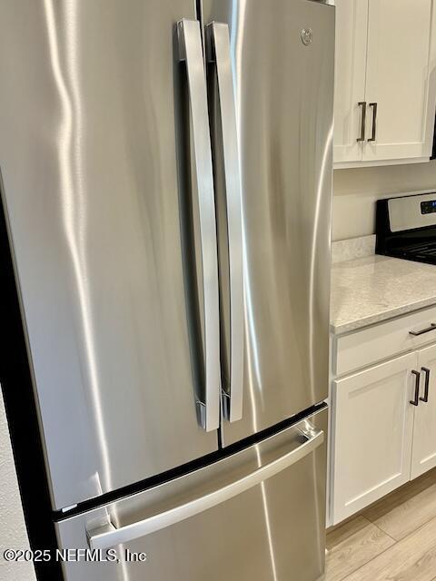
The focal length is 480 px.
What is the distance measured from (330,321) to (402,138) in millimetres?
982

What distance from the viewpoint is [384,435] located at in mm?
1767

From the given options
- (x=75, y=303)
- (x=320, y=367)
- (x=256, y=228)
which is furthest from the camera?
(x=320, y=367)

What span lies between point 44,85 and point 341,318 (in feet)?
3.59

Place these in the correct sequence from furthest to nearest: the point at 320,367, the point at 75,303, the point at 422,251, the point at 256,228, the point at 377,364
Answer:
the point at 422,251, the point at 377,364, the point at 320,367, the point at 256,228, the point at 75,303

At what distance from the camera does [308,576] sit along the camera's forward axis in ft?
4.96

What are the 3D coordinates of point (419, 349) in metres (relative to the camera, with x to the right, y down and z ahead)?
(0.75, 0.22, 1.79)

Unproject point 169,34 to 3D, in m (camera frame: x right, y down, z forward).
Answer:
(-0.09, -0.48, 0.91)

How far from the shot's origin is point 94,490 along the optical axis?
102 centimetres

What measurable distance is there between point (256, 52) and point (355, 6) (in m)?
0.91

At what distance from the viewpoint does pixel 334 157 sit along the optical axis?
1831mm

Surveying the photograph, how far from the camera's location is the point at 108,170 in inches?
35.3

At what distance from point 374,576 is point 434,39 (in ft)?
6.79

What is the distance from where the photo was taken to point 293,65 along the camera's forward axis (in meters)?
1.10

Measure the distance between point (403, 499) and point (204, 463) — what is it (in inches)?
51.5

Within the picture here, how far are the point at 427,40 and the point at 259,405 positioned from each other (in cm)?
164

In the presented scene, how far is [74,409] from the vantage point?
96 cm

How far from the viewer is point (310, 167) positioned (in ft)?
3.92

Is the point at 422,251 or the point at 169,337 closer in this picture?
the point at 169,337

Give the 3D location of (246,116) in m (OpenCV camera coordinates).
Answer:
(0.06, -0.38, 1.04)

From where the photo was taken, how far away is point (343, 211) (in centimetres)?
229

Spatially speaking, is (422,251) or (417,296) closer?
(417,296)

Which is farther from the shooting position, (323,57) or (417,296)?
(417,296)
